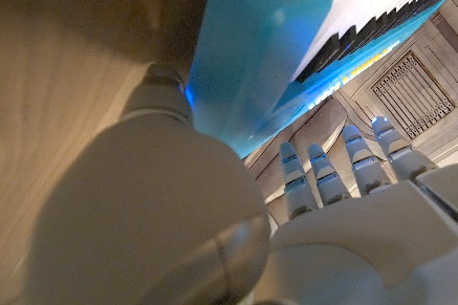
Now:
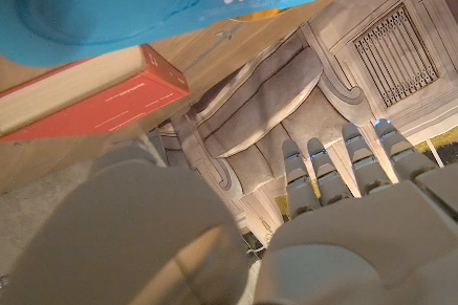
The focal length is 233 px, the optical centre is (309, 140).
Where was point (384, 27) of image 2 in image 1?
[397, 72]
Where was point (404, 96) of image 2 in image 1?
[426, 128]
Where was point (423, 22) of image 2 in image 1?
[432, 63]
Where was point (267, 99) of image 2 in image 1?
[299, 147]
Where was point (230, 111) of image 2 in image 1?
[265, 162]
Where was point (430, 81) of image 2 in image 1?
[448, 111]
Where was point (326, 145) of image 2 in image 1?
hidden
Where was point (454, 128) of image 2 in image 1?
out of view
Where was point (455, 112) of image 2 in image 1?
out of view
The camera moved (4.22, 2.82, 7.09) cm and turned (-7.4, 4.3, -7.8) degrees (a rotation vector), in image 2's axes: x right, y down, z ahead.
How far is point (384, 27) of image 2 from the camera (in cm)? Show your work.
Same point in image 1: (397, 72)
Lens distortion: small, but non-square pixels can throw off triangulation
Estimated depth: about 57.7 cm
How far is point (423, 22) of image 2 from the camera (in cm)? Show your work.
Same point in image 1: (432, 63)
Lens distortion: small, but non-square pixels can throw off triangulation
Estimated depth: about 54.6 cm
